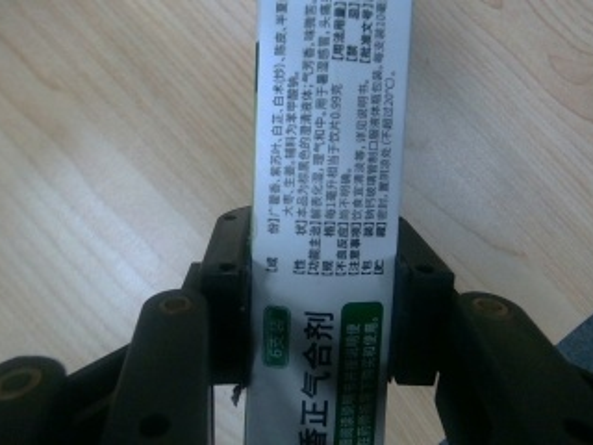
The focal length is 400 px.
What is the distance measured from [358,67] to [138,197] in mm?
116

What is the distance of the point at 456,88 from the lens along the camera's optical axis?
6.66 inches

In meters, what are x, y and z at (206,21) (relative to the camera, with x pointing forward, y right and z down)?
(0.156, -0.036, -0.079)

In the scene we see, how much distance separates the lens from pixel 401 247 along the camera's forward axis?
0.09 meters

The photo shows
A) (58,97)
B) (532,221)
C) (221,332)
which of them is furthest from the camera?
(532,221)

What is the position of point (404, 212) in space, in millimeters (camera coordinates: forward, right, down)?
(174, 46, -4)

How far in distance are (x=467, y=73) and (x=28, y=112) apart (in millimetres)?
179

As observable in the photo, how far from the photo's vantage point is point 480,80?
0.17m

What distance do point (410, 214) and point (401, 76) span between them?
0.10m

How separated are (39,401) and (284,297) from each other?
0.04 meters

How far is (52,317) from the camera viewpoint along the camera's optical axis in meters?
0.17

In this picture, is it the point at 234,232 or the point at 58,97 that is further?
the point at 58,97

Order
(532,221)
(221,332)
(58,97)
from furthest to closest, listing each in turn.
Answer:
(532,221) → (58,97) → (221,332)

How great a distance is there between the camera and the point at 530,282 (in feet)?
0.60

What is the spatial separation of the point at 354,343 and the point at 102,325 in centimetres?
13.0

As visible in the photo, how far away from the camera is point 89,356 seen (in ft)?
0.56

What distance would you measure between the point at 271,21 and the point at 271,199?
0.113ft

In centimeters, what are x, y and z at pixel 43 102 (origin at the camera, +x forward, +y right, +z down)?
(15.4, -10.2, -4.8)

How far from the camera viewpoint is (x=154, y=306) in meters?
0.07

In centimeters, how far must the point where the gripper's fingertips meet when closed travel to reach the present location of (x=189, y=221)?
7.1

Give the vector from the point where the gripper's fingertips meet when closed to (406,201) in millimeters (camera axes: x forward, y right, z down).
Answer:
(61, 45, -15)

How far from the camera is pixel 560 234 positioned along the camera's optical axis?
0.597 feet

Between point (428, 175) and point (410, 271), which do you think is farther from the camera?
point (428, 175)

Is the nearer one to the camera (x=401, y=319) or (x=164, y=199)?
(x=401, y=319)

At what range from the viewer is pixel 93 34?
0.15 meters

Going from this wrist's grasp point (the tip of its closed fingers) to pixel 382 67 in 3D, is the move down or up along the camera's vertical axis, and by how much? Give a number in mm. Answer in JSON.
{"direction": "up", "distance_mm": 37}

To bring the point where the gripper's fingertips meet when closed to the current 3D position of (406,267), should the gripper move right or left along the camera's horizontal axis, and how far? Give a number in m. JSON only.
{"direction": "right", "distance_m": 0.021}
